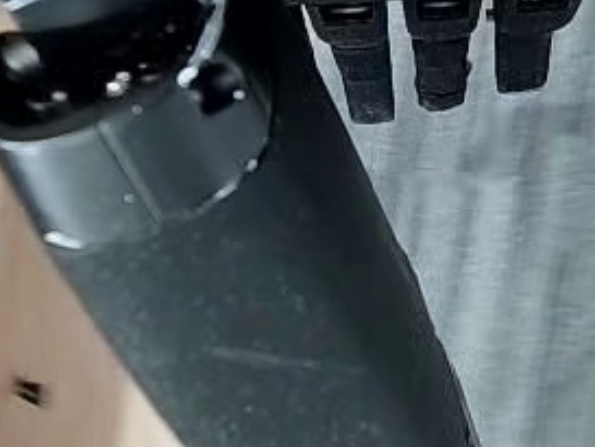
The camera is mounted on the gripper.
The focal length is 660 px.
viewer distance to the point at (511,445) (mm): 618
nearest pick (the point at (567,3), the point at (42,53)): point at (42,53)
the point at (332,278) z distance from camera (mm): 80
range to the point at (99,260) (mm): 72
